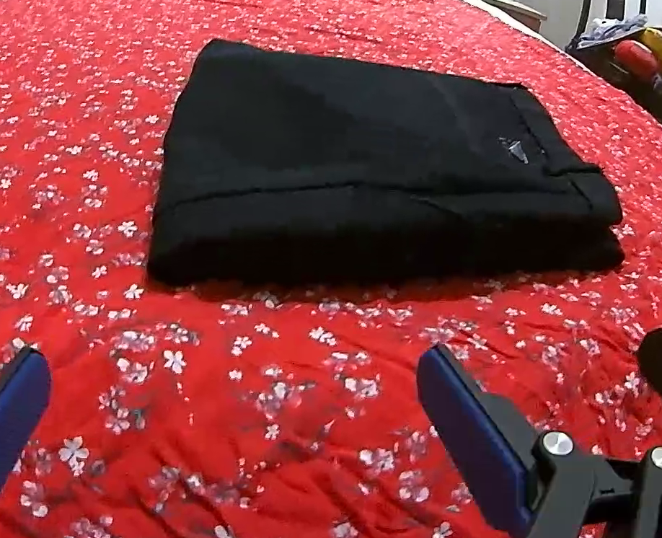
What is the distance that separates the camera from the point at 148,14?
1.918 ft

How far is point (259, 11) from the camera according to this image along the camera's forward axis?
0.657 metres

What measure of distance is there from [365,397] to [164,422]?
71mm

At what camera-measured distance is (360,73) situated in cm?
32.1

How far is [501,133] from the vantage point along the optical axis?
31.1 cm

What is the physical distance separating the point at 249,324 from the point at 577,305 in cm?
18.1

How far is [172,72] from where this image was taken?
1.326ft

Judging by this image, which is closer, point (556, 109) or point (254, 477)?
point (254, 477)

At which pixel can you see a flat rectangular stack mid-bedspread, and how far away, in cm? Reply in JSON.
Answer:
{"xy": [370, 160], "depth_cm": 25.0}

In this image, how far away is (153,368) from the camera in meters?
0.145

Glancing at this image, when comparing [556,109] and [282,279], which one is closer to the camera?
[282,279]

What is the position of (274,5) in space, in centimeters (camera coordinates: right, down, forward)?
(-8.4, -47.6, 69.7)

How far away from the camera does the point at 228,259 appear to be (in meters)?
0.199

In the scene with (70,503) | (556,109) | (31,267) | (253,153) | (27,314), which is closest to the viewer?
(70,503)

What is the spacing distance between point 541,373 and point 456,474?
0.066 m

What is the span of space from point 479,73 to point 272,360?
1.865 ft

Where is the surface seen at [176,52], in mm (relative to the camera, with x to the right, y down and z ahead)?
(-175, -256, 454)

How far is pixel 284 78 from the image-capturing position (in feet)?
0.973
